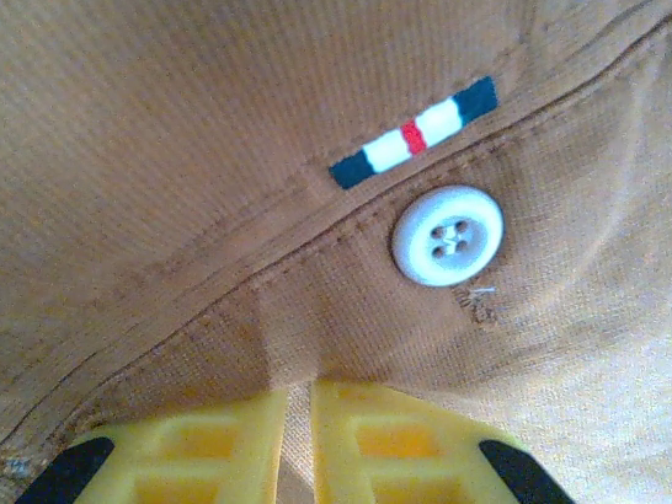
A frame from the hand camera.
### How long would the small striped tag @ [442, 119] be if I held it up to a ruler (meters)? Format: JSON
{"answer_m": 0.025}

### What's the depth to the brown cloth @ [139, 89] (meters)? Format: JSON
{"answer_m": 0.055}

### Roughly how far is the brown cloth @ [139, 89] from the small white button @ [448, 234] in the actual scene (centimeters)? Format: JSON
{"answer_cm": 4.9}

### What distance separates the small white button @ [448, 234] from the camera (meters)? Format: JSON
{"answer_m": 0.074}

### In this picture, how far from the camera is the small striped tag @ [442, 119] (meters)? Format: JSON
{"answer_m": 0.067}

